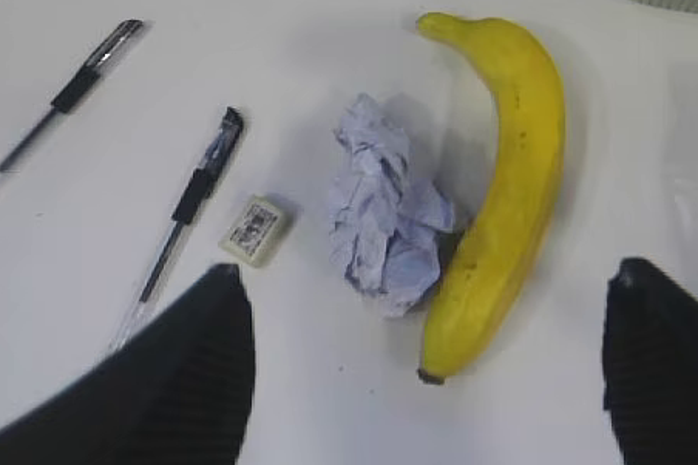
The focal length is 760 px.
Input: What lateral offset do the fingertips have to make up to be aligned with the banana near (505,186)?
A) right by 0.043 m
B) left by 0.043 m
Output: A
Input: remaining TCP advance to the banana near (505,186)?
A) 0.455 m
B) 0.659 m
C) 0.217 m
D) 0.315 m
Output: C
